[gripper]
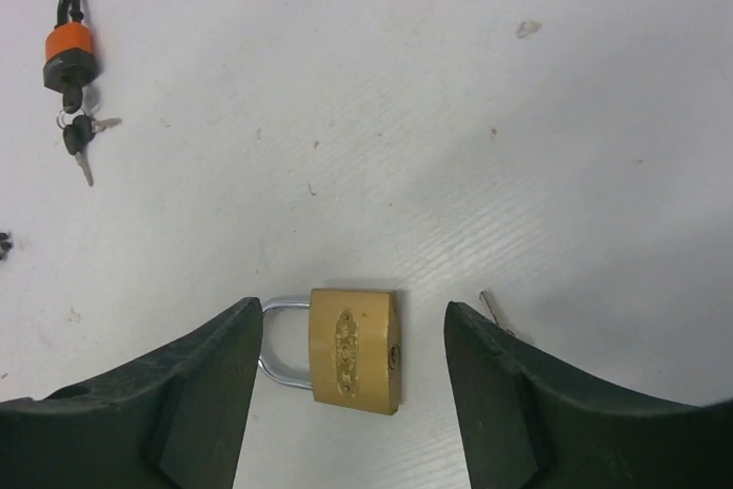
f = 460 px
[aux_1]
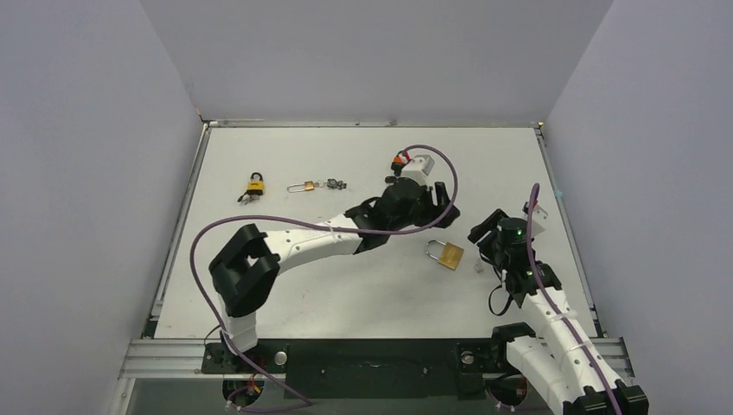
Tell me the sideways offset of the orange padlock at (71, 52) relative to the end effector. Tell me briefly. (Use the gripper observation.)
It's 22.5 centimeters left.
